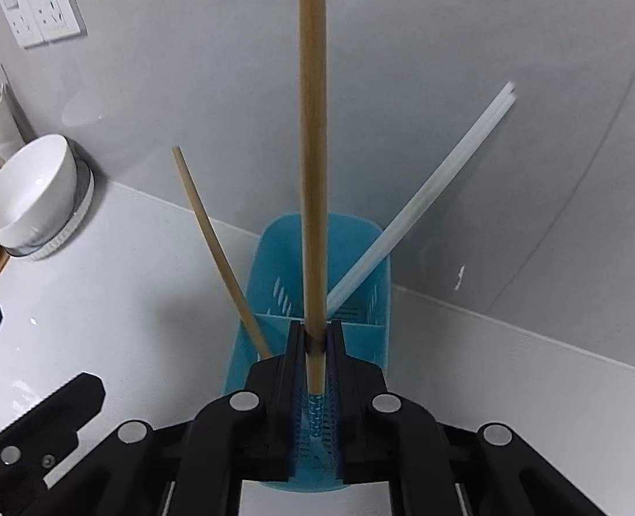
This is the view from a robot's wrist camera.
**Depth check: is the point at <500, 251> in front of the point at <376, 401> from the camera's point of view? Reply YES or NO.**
NO

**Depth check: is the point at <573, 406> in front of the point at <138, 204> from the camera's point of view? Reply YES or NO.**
YES

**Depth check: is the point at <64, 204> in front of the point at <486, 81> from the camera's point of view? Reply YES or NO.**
NO

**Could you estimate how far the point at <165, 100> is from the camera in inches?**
10.0 in

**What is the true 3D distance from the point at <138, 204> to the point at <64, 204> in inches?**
4.2 in

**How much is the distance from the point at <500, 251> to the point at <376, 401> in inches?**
7.5 in

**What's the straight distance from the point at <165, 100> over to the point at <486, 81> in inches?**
9.4 in

